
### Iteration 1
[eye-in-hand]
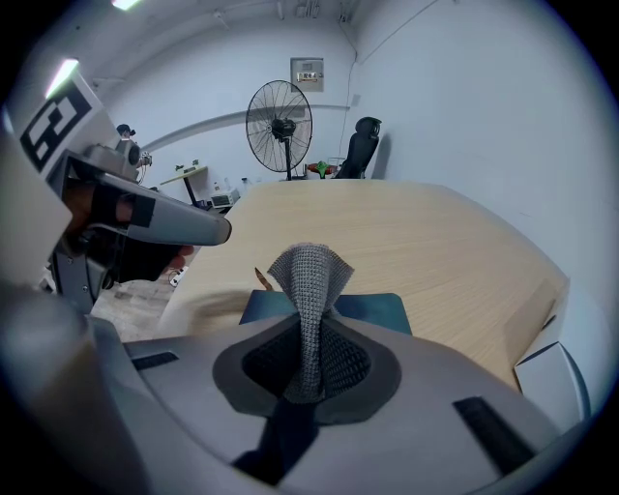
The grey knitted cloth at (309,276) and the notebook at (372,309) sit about 2.7 inches from each other.
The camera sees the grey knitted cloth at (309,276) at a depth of 3.6 inches.
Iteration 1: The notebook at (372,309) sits 4.4 inches from the camera.
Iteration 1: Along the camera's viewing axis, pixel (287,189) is 18.6 inches out.

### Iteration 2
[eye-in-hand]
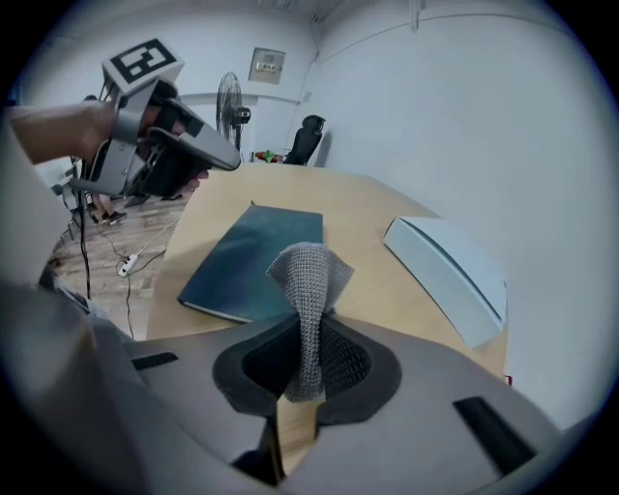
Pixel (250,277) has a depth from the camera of 5.8 inches.
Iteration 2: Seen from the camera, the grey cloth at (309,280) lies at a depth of 3.5 inches.
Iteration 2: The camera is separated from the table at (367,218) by 14.5 inches.
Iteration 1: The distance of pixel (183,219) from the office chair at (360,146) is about 57.3 inches.
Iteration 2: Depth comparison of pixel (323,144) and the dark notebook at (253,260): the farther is pixel (323,144).
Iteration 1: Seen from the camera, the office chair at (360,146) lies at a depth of 44.9 inches.
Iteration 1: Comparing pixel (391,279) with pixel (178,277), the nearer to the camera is pixel (391,279).
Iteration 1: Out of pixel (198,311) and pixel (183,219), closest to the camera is pixel (183,219).
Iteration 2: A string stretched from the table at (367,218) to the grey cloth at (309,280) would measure 13.0 inches.
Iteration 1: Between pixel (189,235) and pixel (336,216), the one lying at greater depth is pixel (336,216).
